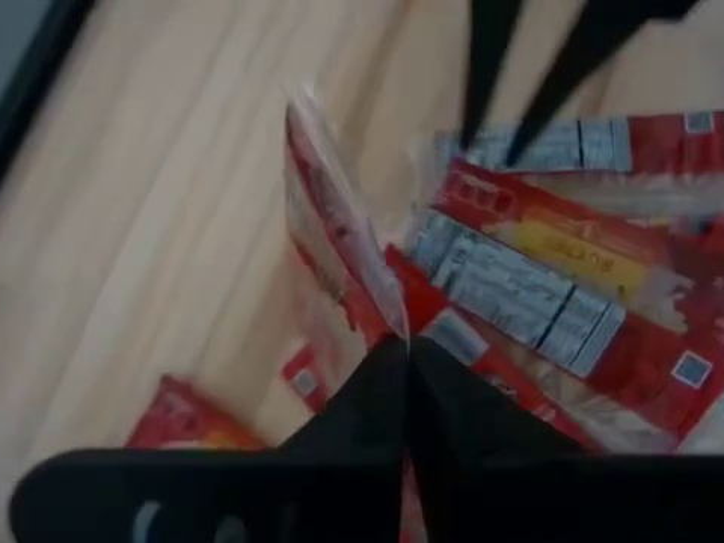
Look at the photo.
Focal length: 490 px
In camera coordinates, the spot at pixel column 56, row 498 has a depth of 3.4cm.
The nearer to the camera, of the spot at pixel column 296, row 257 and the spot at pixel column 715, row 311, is the spot at pixel column 715, row 311.
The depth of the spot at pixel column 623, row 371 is 23.3cm.
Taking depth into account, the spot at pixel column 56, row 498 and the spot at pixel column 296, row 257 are 29.6cm apart.
